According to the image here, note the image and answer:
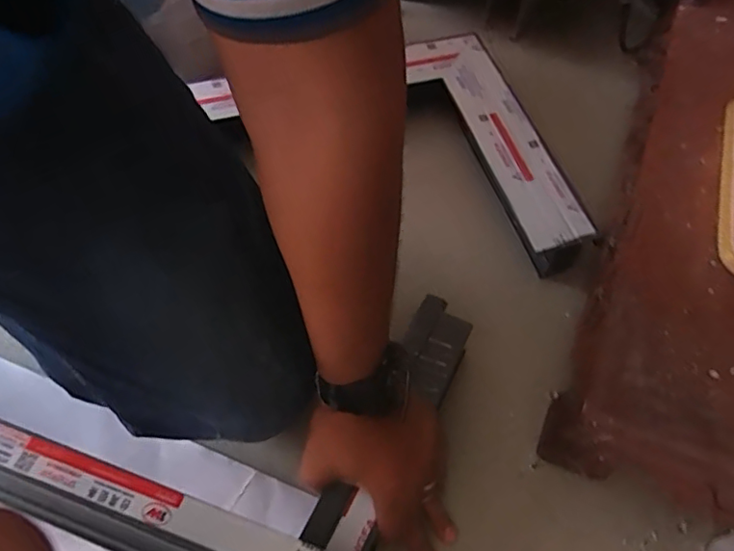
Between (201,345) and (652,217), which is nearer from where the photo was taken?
(201,345)

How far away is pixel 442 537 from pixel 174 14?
0.640 metres

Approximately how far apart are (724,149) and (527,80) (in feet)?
1.060

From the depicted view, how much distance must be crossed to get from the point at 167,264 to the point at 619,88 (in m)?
0.638

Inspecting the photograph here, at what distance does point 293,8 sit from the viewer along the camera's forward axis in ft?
0.712

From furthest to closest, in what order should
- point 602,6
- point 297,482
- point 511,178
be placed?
point 602,6, point 511,178, point 297,482

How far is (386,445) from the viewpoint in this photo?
1.349 ft

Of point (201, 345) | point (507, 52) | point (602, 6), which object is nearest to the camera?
point (201, 345)

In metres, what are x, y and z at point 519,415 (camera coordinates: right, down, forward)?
(0.144, 0.133, 0.526)

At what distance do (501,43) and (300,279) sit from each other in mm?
651

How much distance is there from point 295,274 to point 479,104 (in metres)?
0.438

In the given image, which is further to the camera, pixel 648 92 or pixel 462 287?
pixel 648 92

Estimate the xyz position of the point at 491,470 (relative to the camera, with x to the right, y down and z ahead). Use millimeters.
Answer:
(112, 176, 501)

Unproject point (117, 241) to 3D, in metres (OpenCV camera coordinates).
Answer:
(-0.160, -0.021, 0.364)

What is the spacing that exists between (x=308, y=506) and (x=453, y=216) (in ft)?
1.137

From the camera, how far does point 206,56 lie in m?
0.695

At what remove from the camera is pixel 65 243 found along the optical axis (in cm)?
35.7

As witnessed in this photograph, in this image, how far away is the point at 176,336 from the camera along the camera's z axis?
39.0 cm

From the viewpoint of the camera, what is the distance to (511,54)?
83.7 centimetres

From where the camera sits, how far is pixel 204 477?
493 mm

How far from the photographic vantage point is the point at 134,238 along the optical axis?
0.367 meters

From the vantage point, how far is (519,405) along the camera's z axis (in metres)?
0.531

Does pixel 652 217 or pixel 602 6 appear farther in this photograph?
pixel 602 6
